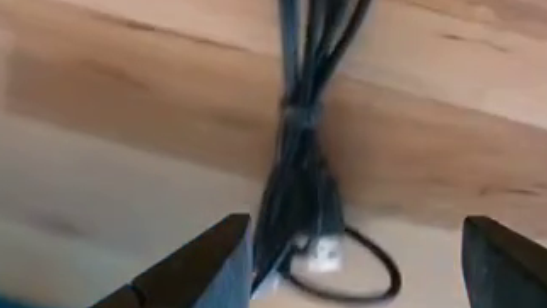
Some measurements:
What's the range from the camera to the point at (109,223)? It's about 8.6 in away.
What is the depth value of the point at (411,97)? Depth: 6.9 in.
Determine whether the point at (440,128) is positioned at a distance of less than 10 in from the camera. (Y/N) Y
Depth to the point at (269,171), please. Its depth is about 7.7 in.
what is distance of the point at (262,218) to the camera Close to 7.4 in.
What's the camera's distance to the point at (354,123)? The point at (354,123) sits about 7.2 in away.
